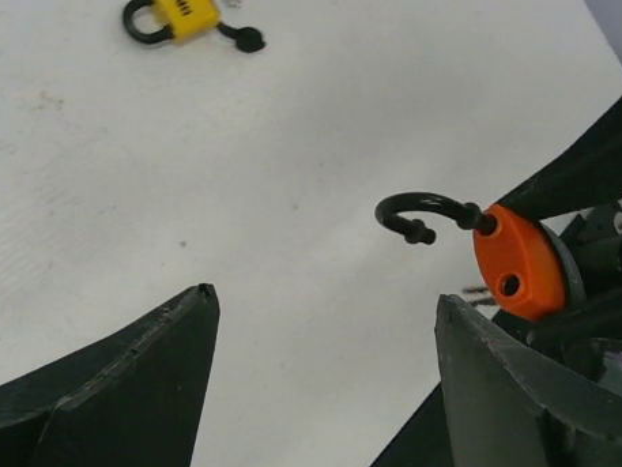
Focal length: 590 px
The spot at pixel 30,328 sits 0.369 m from the camera.
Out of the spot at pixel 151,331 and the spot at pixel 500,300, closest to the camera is the spot at pixel 151,331.
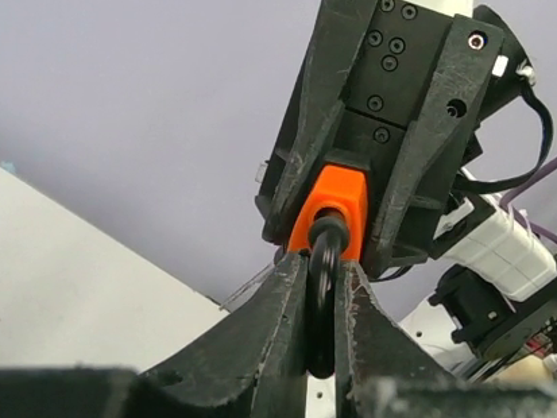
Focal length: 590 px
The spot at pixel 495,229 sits 0.420 m from the camera.
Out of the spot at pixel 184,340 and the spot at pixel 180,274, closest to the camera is the spot at pixel 184,340.
